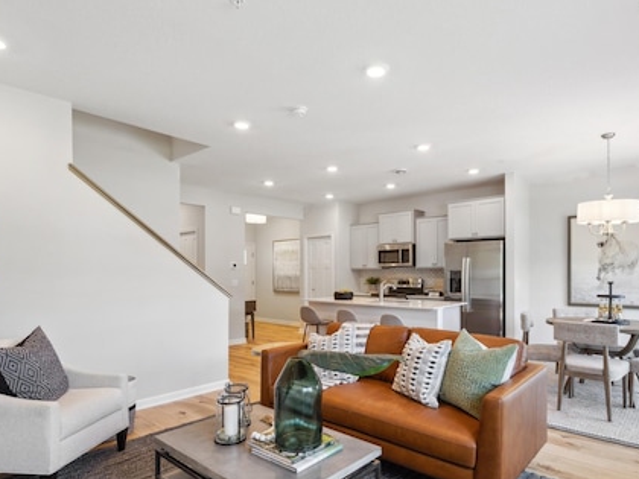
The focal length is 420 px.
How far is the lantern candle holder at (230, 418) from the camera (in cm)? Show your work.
Endpoints: (234, 393), (229, 445)
True size: about 25.1 cm
Size in the image = sqrt((234 - 229)^2 + (445 - 393)^2) = 52 px
Distance from the camera = focal length * true size / size in the image = 420 * 25.1 / 52 = 202.7 cm
